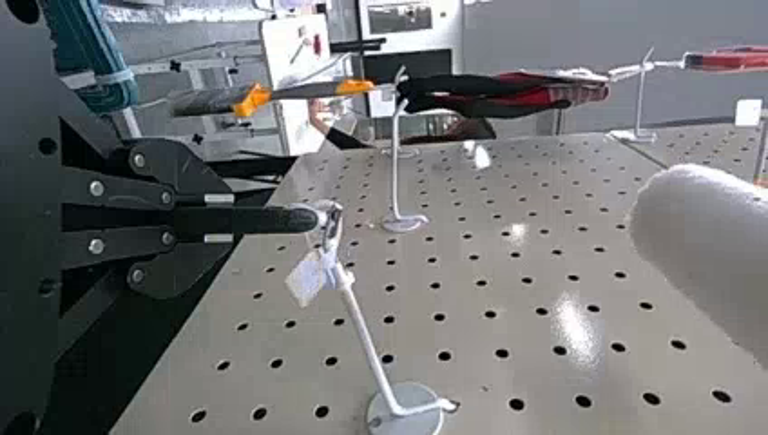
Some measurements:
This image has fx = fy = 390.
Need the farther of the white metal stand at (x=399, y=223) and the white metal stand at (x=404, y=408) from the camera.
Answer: the white metal stand at (x=399, y=223)
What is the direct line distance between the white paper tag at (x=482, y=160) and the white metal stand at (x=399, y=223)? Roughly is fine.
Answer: about 0.17 m
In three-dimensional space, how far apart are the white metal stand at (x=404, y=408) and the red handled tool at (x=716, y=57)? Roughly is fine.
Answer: about 0.50 m
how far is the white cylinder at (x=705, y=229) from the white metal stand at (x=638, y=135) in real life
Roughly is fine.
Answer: about 0.41 m
